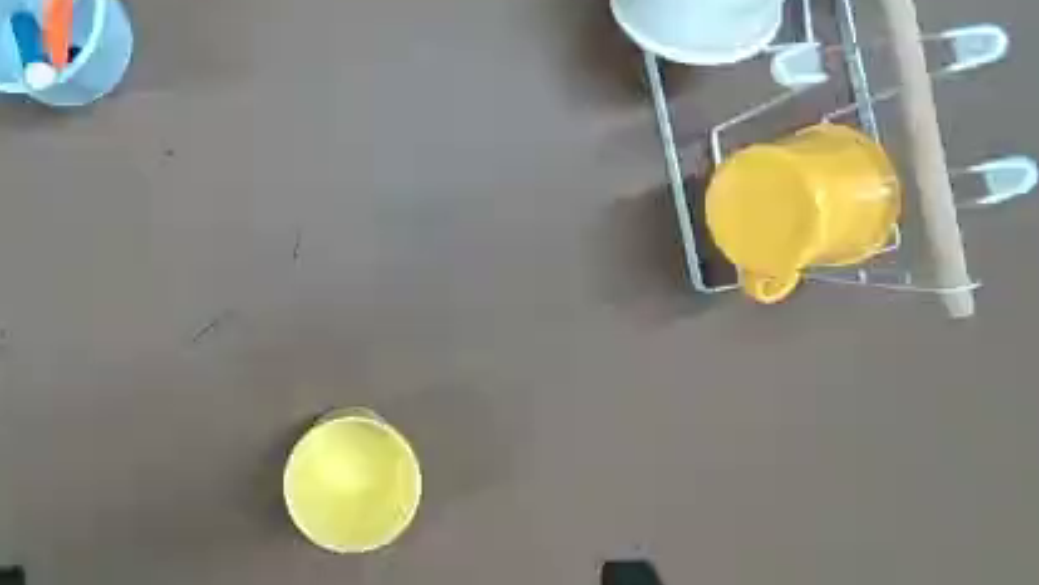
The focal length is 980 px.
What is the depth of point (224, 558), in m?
0.620
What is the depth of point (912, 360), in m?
0.629
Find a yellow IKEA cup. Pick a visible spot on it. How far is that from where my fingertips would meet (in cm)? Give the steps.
Where the fingertips would meet: at (323, 568), depth ≈ 15.6 cm
Yellow IKEA cup: at (350, 485), depth ≈ 61.0 cm
Forward = object depth − fingertip depth = 61.0 − 15.6 = 45.4 cm
Right of the fingertips ≈ -0.8 cm
Down from the fingertips ≈ 10.7 cm
Total distance = √(forward² + right² + down²) = √(45.4² + (-0.8)² + 10.7²) = 46.7 cm
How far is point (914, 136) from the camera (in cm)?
45.6
